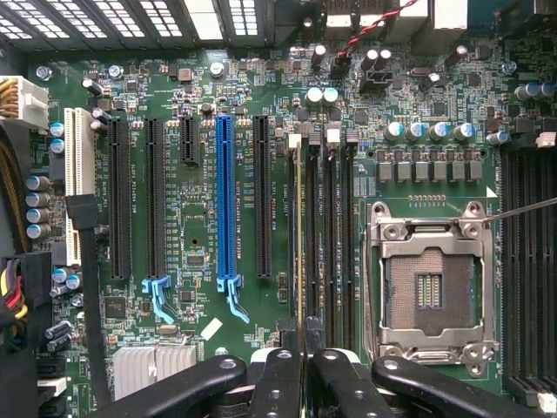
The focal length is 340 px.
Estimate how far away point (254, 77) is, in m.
0.199
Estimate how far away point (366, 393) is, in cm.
8.6
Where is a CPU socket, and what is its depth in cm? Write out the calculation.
Pixel: (432, 265)
Edges: (428, 219), (436, 364)
Size in the image = √((436 - 428)² + (364 - 219)²) = 145 px
Physical size ≈ 8.4 cm
Distance = focal length × physical size / size in the image = 340 × 8.4 / 145 = 19.7 cm
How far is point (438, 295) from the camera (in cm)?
19.7
